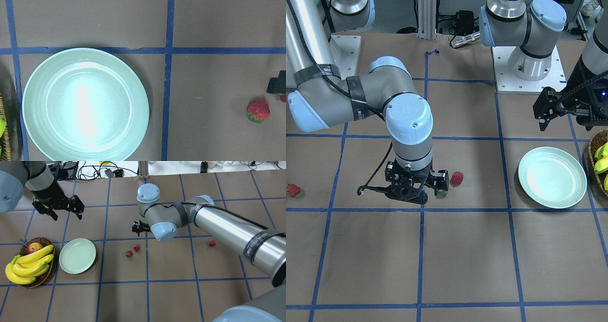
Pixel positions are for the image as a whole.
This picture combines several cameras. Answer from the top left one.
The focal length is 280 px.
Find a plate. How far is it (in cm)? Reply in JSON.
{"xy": [84, 107], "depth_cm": 44.9}
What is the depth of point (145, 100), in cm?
42.9
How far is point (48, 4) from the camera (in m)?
0.413
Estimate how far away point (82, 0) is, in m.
0.411
